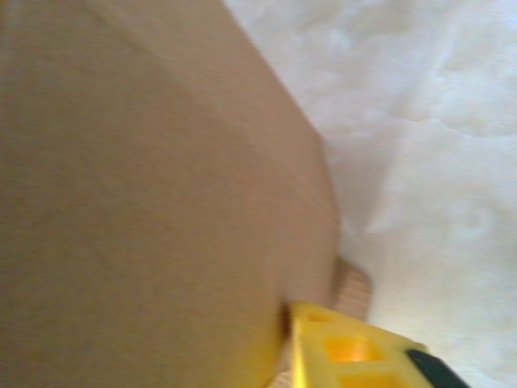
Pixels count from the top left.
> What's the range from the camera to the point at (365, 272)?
0.147 m
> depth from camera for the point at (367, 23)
0.168 m
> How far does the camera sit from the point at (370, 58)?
0.164 m
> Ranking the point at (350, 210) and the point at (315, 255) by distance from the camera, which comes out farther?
the point at (350, 210)
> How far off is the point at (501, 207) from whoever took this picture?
0.122 m
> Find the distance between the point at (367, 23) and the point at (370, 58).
0.021 m
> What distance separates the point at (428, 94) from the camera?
0.145 m
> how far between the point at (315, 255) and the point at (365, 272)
0.041 m
